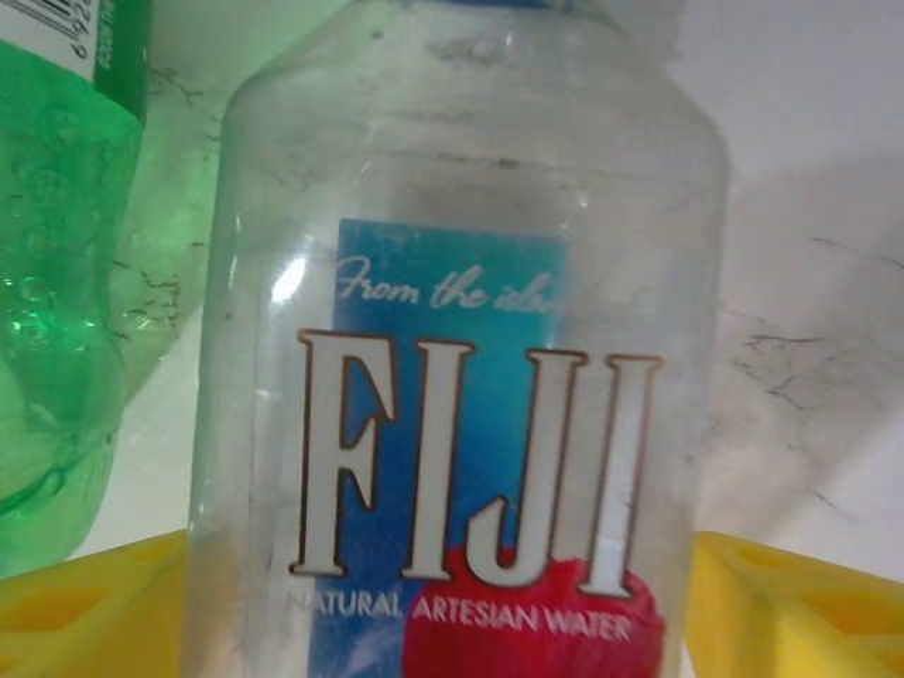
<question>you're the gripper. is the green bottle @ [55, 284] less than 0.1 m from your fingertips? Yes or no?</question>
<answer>Yes.</answer>
